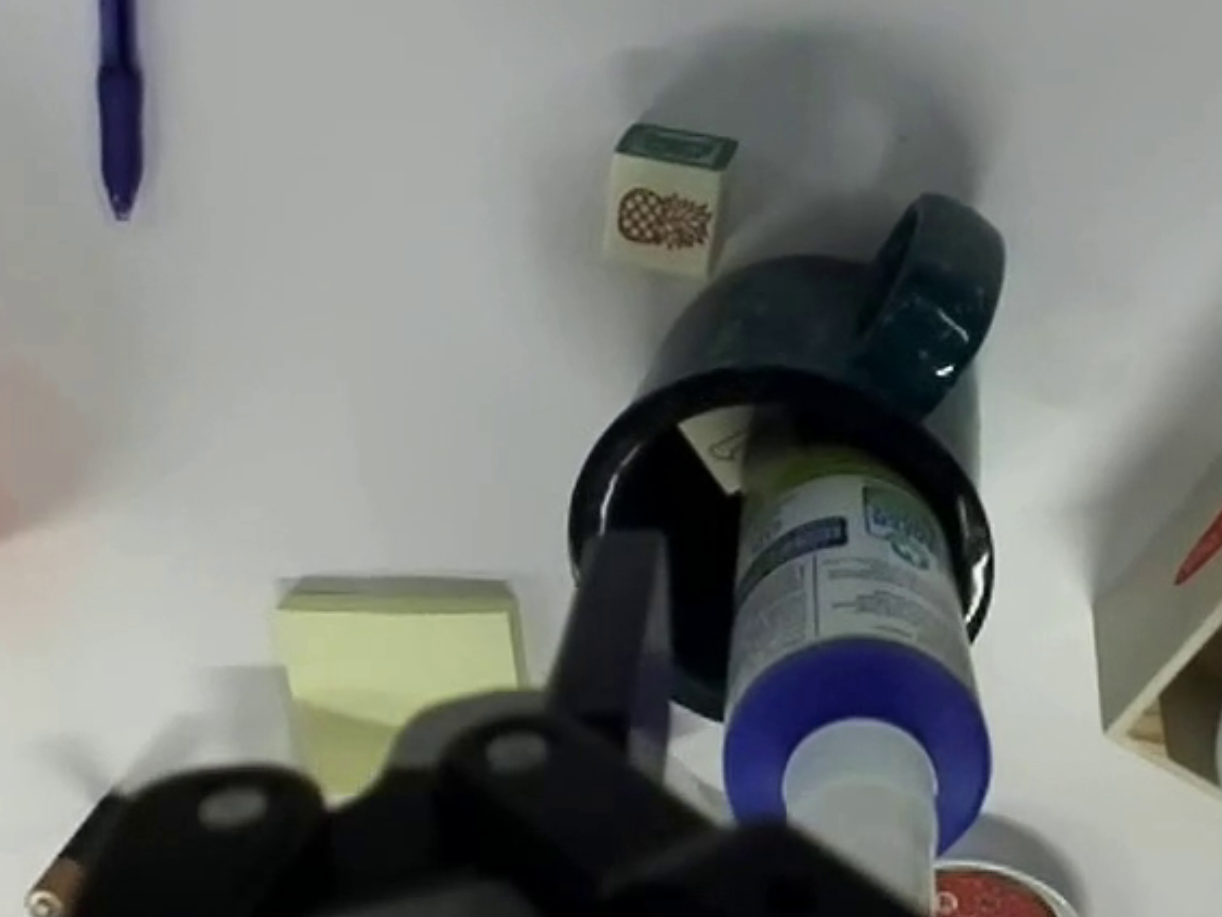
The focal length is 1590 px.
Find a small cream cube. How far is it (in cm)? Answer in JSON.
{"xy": [666, 159], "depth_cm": 40.9}
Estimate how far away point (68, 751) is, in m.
0.553
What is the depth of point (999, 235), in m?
0.396
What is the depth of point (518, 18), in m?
0.430
